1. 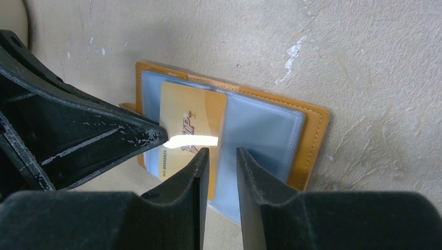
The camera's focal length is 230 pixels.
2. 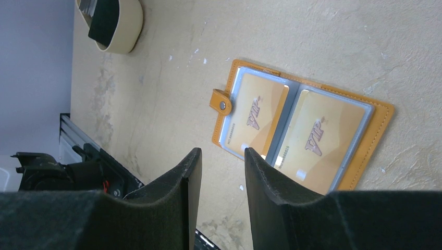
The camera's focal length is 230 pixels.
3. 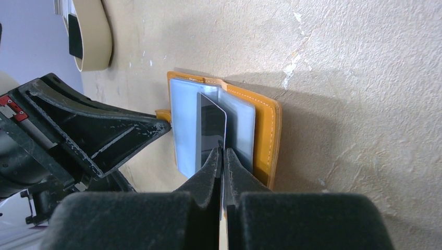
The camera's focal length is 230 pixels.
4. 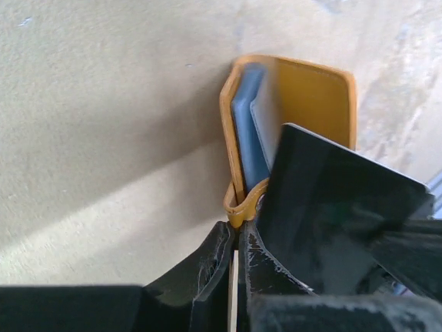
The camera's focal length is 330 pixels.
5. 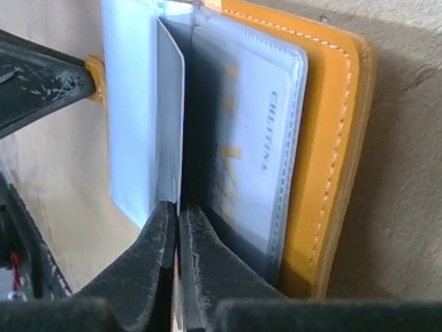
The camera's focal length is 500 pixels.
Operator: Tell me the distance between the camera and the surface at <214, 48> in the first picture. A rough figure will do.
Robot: approx. 0.15 m
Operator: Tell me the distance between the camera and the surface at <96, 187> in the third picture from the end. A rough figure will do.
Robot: approx. 0.47 m
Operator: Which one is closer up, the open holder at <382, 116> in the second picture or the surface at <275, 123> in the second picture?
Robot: the open holder at <382, 116> in the second picture
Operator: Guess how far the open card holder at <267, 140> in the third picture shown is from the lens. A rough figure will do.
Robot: approx. 0.13 m
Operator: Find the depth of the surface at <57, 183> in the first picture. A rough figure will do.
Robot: approx. 0.14 m
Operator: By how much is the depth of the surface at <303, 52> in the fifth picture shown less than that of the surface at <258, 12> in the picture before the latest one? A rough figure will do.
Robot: 0.10 m
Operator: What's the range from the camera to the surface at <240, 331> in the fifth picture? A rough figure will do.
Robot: approx. 0.03 m
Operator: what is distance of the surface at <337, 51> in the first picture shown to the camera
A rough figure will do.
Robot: approx. 0.12 m
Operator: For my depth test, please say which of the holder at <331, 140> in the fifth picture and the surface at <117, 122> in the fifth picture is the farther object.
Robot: the surface at <117, 122> in the fifth picture
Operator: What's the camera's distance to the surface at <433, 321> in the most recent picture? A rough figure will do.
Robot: approx. 0.03 m
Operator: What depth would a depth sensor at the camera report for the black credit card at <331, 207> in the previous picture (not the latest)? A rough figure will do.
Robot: approx. 0.13 m
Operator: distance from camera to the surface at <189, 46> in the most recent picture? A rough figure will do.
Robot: approx. 0.14 m
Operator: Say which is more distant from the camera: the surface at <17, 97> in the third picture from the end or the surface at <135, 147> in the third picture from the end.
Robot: the surface at <135, 147> in the third picture from the end
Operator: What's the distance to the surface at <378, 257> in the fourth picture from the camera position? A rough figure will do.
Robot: approx. 0.12 m
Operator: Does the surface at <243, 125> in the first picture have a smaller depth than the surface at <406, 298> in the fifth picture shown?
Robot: no
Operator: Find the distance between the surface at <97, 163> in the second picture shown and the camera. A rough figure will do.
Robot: approx. 0.48 m
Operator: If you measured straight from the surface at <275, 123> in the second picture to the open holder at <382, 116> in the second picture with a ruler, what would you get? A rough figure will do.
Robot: approx. 0.09 m
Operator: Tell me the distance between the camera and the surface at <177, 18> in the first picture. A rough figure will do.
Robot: approx. 0.16 m
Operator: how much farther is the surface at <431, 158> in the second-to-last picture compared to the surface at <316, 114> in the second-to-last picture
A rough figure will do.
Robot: approx. 0.25 m
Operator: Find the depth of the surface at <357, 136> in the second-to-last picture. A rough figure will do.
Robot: approx. 0.29 m
